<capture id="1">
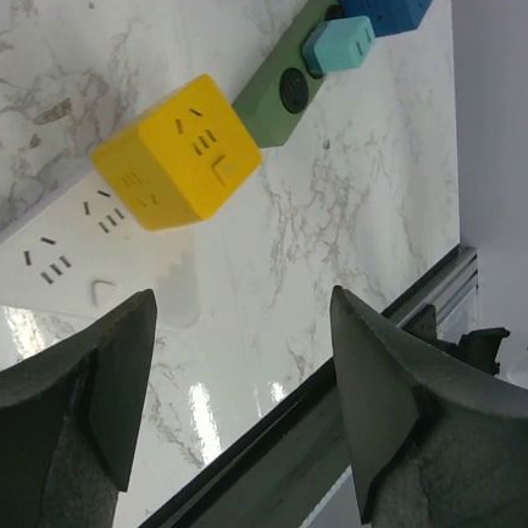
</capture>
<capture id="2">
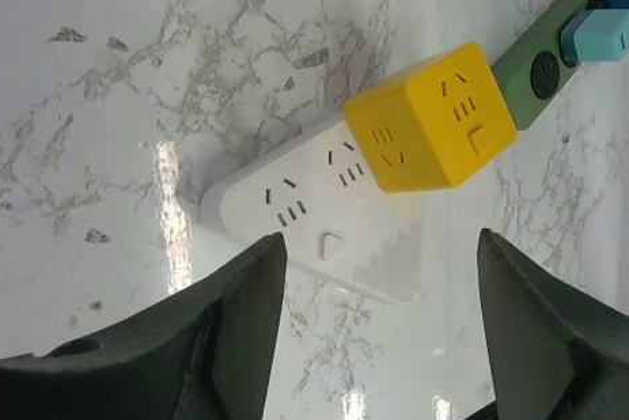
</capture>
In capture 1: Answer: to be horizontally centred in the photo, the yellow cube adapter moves right.
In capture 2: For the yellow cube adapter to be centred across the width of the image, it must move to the left.
